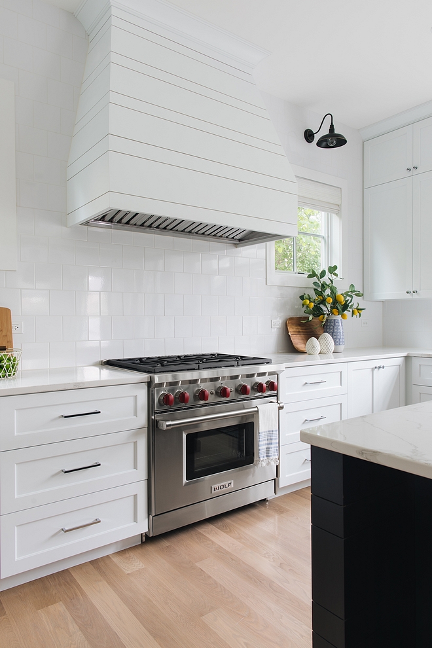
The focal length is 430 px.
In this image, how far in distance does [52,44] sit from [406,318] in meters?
3.61

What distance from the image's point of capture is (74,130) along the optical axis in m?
2.48

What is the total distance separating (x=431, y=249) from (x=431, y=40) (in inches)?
60.6

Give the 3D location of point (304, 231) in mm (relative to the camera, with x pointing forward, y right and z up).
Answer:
(3887, 798, 833)

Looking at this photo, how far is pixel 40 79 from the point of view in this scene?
94.4 inches

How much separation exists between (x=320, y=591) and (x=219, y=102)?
96.8 inches

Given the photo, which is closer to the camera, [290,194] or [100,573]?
[100,573]

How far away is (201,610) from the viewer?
168 centimetres

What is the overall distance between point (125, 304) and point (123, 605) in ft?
5.20

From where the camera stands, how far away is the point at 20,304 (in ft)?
7.58

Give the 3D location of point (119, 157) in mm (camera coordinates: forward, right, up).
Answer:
(2057, -460, 793)

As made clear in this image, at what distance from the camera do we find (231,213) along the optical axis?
8.30ft

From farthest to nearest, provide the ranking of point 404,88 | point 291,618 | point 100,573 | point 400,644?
point 404,88, point 100,573, point 291,618, point 400,644

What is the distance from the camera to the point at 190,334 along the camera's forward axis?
117 inches

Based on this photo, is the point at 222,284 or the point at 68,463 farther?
the point at 222,284

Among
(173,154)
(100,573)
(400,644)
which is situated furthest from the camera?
(173,154)

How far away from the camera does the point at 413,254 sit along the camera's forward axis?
3789 millimetres

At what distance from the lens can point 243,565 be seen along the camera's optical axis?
6.50 ft

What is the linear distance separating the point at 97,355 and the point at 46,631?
1.37 meters

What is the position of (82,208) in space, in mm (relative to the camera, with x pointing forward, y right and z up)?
(2275, -701, 608)

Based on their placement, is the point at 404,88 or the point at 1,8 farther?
the point at 404,88

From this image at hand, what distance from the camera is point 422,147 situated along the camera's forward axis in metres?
3.69

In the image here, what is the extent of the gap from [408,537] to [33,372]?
6.19ft
